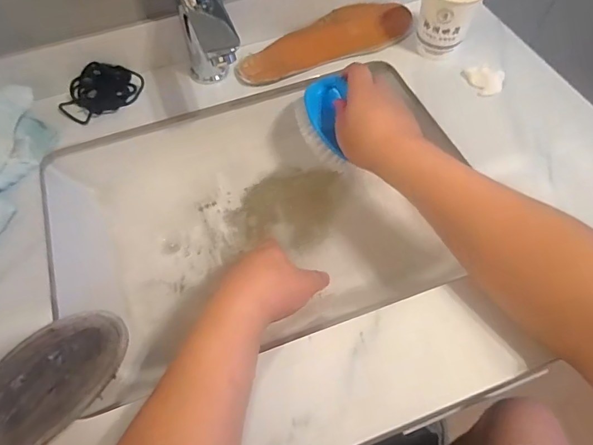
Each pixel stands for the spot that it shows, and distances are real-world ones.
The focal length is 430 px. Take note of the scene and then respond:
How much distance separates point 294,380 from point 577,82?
214.3 centimetres

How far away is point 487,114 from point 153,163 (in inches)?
15.61

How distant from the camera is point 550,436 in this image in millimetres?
624

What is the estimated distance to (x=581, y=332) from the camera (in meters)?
0.31

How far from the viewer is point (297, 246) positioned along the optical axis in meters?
0.52

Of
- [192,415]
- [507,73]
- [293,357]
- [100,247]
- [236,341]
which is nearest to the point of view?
[192,415]

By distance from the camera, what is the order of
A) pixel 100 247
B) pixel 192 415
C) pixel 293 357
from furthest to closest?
pixel 100 247
pixel 293 357
pixel 192 415

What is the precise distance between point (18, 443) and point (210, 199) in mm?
319

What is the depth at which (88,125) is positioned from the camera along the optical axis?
1.643ft

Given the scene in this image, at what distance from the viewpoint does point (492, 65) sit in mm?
549

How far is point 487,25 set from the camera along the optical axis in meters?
0.59

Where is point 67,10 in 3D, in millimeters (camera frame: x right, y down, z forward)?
(-264, -243, 481)

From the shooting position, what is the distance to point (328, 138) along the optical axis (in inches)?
19.31

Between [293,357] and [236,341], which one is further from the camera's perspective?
[293,357]

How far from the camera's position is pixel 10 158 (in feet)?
1.45

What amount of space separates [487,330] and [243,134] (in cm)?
36.3

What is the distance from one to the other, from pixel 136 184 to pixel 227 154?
0.401 feet

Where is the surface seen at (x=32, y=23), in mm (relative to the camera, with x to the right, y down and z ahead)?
(-298, -225, 471)

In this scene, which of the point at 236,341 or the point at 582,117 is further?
the point at 582,117

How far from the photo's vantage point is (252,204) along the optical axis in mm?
554

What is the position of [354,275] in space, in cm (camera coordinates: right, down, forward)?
(6.6, 6.0, 49.7)

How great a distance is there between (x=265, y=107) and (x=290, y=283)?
11.02 inches

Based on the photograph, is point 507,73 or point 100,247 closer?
point 100,247
